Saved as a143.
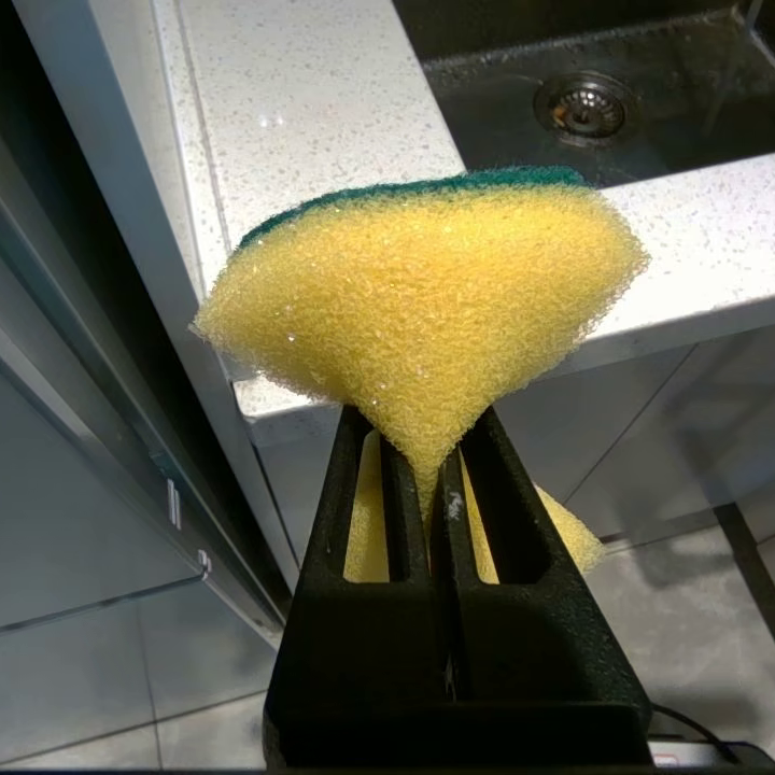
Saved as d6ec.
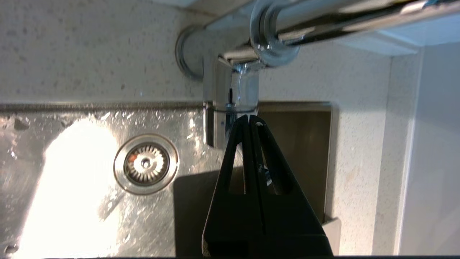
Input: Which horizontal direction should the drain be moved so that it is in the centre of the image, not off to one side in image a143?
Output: left
